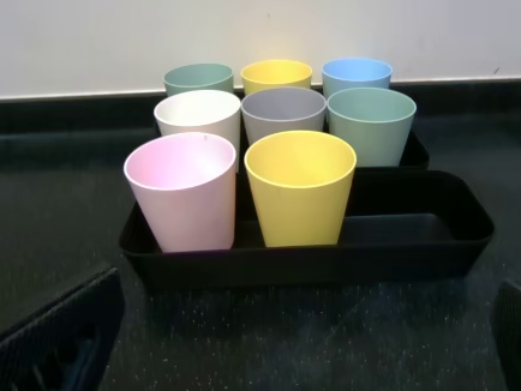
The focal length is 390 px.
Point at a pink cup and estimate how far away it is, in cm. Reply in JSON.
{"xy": [184, 193], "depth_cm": 24.0}
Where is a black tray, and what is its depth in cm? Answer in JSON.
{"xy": [415, 253], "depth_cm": 26.4}
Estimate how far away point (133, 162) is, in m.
0.265
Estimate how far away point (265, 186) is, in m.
0.248
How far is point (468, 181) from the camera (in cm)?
39.8
